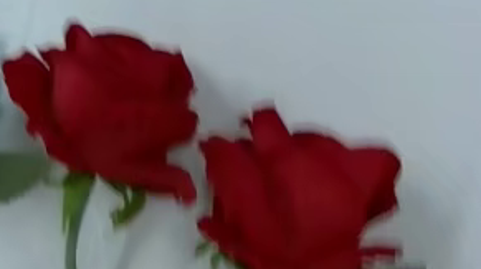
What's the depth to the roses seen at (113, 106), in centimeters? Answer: 25.2 cm
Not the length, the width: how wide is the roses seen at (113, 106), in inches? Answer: 3.2 in
